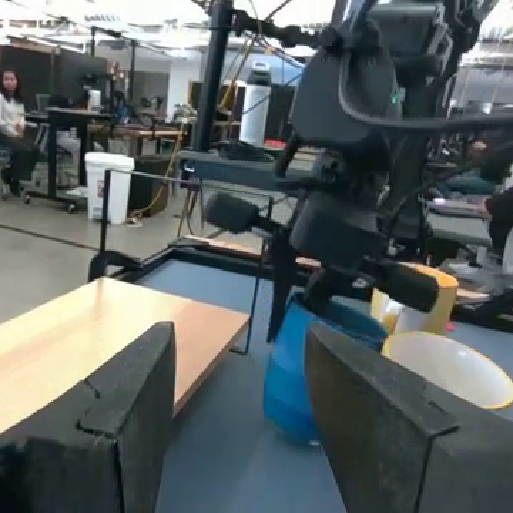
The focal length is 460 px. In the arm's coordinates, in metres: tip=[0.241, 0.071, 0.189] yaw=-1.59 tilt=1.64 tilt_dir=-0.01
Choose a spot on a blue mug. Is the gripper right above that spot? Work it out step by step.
Blue mug: pixel (288, 379)
Going straight down, the gripper lands: below the picture
Gap right in the picture ≈ 0.070 m
Gap up in the picture ≈ 0.206 m
Picture right, in the arm's axes = (cos(yaw), sin(yaw)) = (cos(-1.59), sin(-1.59)) = (-0.019, -1.000)
Picture up, in the arm's axes = (-sin(yaw), cos(yaw)) = (1.000, -0.019)
Move = gap right × picture right + gap up × picture up = 0.070 × (-0.019, -1.000) + 0.206 × (1.000, -0.019) = (0.205, -0.074) m
Goal = tip + move = (0.241, 0.071) + (0.205, -0.074) = (0.446, -0.003) m
Length of the move = √(0.205² + (-0.074)²) = 0.218 m
Lined up (within 0.02 m)? 0.218 ≥ 0.02, so no
